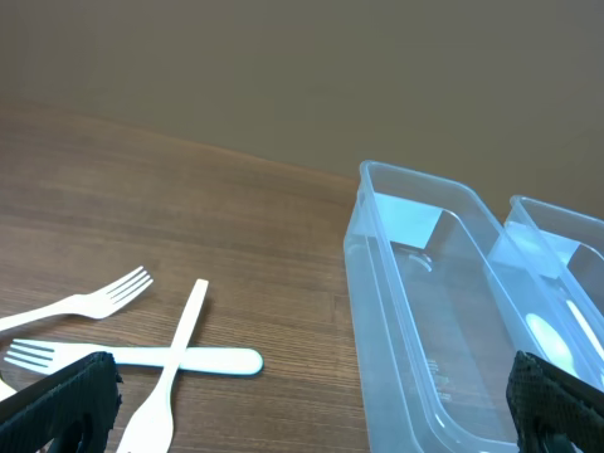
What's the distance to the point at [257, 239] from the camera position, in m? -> 0.433 m
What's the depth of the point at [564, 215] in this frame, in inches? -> 18.2 in
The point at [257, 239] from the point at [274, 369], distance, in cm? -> 16.2 cm
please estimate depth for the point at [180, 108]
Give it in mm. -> 575 mm
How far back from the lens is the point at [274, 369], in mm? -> 302 mm
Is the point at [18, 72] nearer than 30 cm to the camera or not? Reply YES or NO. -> NO
